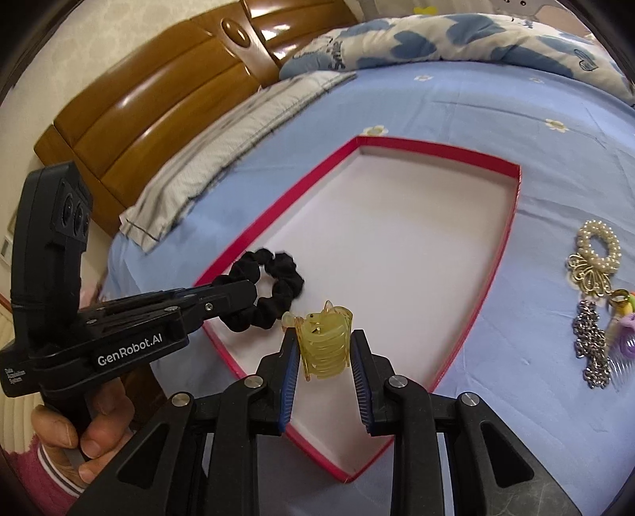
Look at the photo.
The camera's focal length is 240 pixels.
[request] What's the distance to the point at <164, 271> from the camera position? Tell me briefly.
[reply] About 31.8 centimetres.
[request] The point at <488, 338> — depth? Tell me briefly.
[reply] I'd say 12.7 centimetres.
[request] Tell me how far into the scene the point at <240, 362> sits, measured from the camera. Tell me briefly.
[reply] Its depth is about 18.0 centimetres.
[request] Would you say the point at <298, 255> or the point at <507, 252> is farther from the camera? Tell me briefly.
[reply] The point at <298, 255> is the more distant one.
